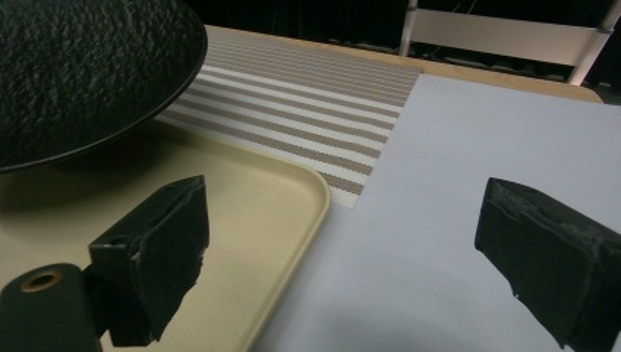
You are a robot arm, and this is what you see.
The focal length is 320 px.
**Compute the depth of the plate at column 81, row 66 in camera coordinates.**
It's 22.9 cm away.

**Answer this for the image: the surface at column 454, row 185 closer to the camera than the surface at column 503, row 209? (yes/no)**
No

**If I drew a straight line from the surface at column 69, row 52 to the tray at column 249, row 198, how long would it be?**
Straight line: 17.5 cm.

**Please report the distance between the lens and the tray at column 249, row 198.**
Roughly 21.5 cm.

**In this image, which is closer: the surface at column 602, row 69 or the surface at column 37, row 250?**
The surface at column 37, row 250 is nearer.

